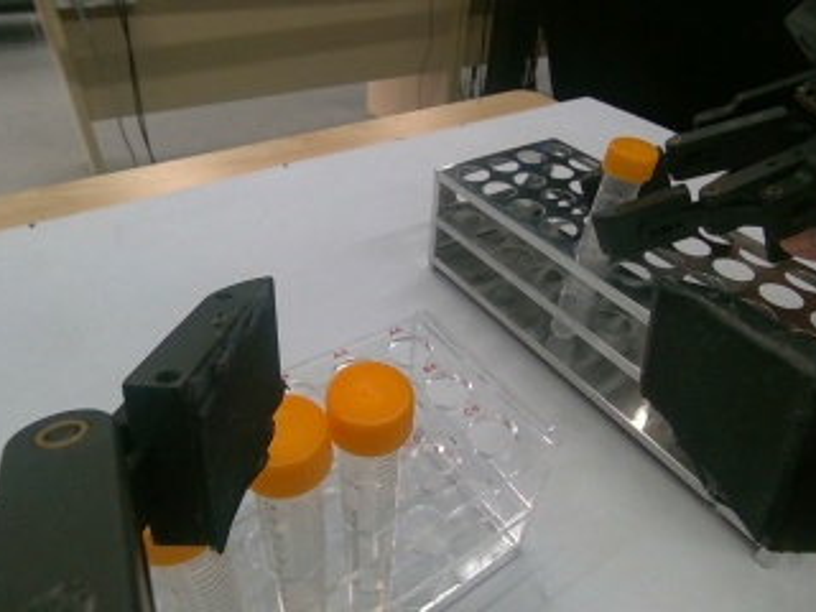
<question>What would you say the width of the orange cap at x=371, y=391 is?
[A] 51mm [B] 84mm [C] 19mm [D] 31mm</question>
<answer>C</answer>
